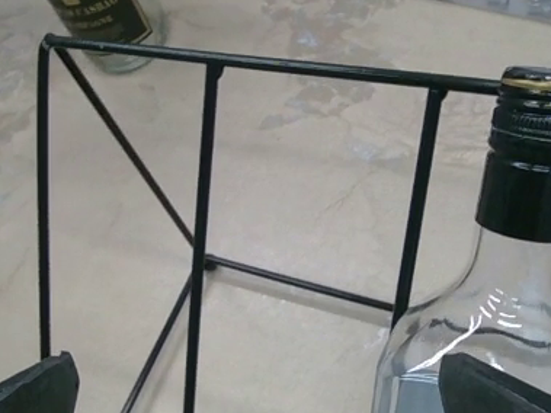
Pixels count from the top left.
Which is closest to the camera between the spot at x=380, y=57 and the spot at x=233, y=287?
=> The spot at x=233, y=287.
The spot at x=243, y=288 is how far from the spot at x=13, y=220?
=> Roughly 21.3 centimetres.
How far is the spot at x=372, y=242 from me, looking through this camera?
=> Roughly 41.7 centimetres.
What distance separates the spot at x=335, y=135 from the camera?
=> Roughly 47.2 centimetres.
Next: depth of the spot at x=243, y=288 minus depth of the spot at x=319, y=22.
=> Roughly -12.2 centimetres.
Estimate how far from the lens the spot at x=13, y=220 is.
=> Roughly 50.7 centimetres.
